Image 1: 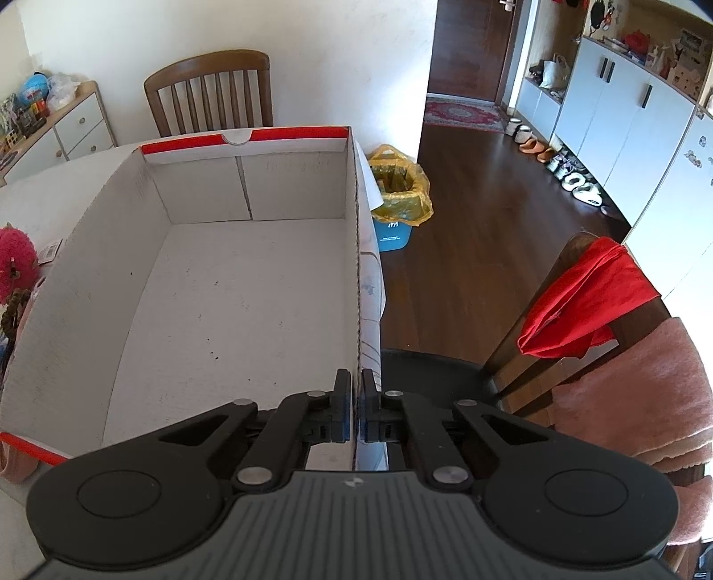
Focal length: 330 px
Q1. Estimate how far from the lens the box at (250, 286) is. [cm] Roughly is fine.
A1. 28 cm.

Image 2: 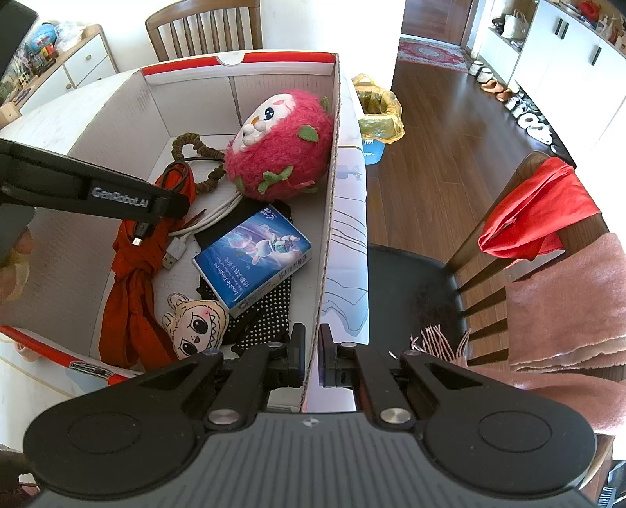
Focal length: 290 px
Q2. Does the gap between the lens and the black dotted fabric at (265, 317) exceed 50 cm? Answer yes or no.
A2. No.

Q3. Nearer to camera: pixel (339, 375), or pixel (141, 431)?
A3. Pixel (141, 431).

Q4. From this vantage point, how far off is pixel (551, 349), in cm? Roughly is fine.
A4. 26 cm.

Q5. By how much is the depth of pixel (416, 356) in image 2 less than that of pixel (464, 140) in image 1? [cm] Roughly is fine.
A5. 186 cm.

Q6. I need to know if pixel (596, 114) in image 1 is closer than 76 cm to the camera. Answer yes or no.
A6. No.

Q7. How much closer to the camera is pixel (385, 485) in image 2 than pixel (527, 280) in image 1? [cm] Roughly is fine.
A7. 121 cm.

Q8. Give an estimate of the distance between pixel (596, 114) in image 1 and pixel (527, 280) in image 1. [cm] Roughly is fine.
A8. 123 cm.

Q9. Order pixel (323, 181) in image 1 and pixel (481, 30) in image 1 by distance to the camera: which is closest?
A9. Pixel (323, 181) in image 1.

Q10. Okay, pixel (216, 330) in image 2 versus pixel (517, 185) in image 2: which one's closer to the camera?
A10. Pixel (216, 330) in image 2.

